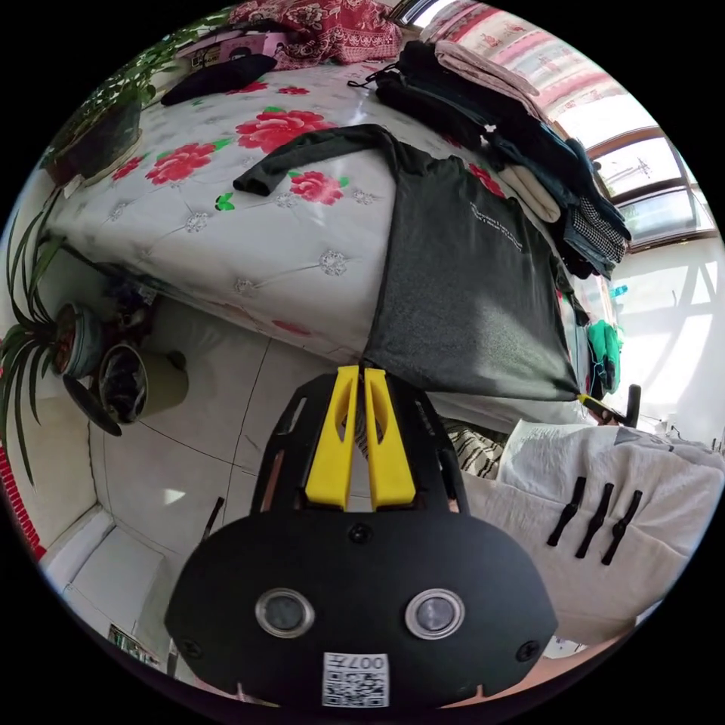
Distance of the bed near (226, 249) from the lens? 21.0 cm
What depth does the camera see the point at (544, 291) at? 43.9 cm
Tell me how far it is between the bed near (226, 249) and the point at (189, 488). 126.6 cm
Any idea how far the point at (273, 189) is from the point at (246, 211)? 5.3 cm
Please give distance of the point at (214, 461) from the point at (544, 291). 153.8 cm
